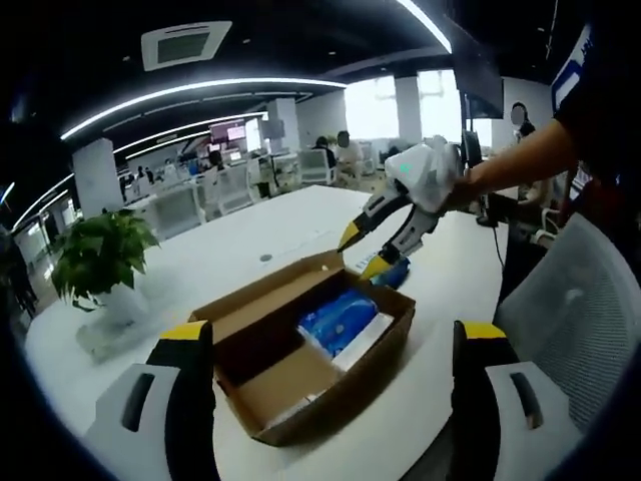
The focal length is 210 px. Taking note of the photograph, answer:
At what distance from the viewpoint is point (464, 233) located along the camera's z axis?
0.62m

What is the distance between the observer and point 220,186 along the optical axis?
7.471 feet

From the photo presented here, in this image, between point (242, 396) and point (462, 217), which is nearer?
point (242, 396)

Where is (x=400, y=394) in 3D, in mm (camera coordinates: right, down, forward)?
(104, 238, 231)

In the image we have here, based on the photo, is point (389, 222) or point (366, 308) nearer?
point (366, 308)

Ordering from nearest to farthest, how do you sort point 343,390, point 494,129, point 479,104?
point 343,390, point 479,104, point 494,129

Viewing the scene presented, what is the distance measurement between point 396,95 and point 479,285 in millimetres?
5522

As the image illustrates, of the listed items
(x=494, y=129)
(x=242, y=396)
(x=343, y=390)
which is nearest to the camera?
(x=343, y=390)

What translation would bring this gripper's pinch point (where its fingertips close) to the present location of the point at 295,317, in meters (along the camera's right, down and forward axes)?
(-0.053, 0.092, 0.209)

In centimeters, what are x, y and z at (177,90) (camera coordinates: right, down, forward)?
(-298.7, -279.0, 265.4)

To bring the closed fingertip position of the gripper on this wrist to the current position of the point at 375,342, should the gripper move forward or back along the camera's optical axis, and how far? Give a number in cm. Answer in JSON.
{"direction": "forward", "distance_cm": 14.3}

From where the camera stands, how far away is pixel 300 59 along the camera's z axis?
3.58 meters

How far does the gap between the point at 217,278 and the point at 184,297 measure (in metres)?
0.12

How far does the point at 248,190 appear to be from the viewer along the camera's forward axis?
2589 millimetres

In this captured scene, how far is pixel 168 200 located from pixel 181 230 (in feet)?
0.99

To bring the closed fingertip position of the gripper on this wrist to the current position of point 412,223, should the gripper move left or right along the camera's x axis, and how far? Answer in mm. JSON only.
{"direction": "right", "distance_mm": 104}

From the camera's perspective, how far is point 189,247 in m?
0.74

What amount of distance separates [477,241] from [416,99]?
5061 millimetres

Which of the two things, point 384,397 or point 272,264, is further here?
point 272,264

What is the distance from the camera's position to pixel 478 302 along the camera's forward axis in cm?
35.8

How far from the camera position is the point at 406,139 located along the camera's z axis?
4.73 metres

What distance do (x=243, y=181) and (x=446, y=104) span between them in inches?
178.69

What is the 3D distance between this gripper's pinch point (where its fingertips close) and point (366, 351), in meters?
0.18

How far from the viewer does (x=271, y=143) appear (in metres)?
4.06

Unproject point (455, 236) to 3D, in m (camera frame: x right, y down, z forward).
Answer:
(0.416, 0.016, 0.612)

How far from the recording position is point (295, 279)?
1.634 feet

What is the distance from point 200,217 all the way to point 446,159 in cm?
198.1
